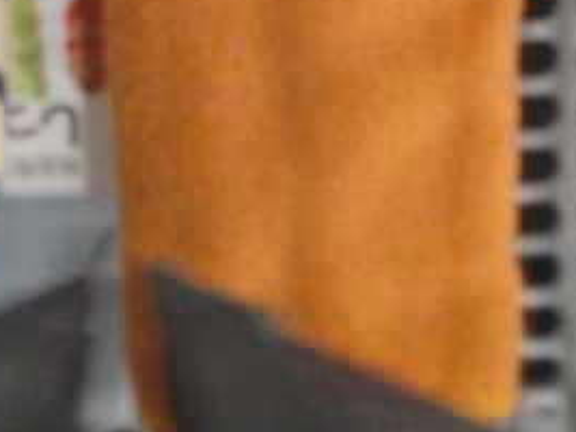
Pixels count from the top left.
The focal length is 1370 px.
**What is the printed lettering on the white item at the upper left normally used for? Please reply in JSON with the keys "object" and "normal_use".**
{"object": "printed lettering", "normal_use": "conveying written information"}

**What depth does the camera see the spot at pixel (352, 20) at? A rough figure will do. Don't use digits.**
Twenty-four centimetres.

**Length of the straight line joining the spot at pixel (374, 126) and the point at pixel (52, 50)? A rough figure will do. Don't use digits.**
Nine centimetres.

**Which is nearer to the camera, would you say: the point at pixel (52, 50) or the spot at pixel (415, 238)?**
The spot at pixel (415, 238).

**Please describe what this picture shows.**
The picture is a blurry close-up of a large orange surface with dark grey angular shapes at the bottom, a column of dark spots along the right side, and part of a white printed item at the upper left.

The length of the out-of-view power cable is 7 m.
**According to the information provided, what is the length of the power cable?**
7 m

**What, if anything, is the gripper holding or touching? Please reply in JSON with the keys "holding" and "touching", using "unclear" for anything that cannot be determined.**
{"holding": "unclear", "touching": "unclear"}

